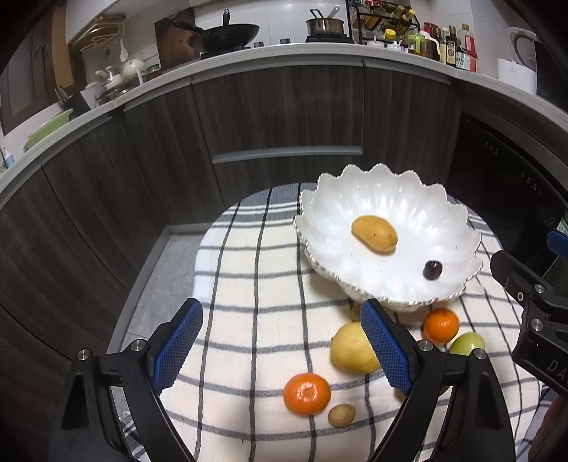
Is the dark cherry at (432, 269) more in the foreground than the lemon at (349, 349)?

Nope.

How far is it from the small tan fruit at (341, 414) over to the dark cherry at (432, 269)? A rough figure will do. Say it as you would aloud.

Nine inches.

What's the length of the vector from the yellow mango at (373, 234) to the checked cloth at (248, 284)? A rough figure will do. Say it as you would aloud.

Eight inches.

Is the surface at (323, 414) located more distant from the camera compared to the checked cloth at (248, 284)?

Nope.

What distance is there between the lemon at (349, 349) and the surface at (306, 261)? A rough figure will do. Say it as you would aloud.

Six inches.

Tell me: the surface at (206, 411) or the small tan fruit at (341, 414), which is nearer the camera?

The small tan fruit at (341, 414).

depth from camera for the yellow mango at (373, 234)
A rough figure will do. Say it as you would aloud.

Twelve inches.

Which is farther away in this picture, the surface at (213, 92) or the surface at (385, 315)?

The surface at (213, 92).

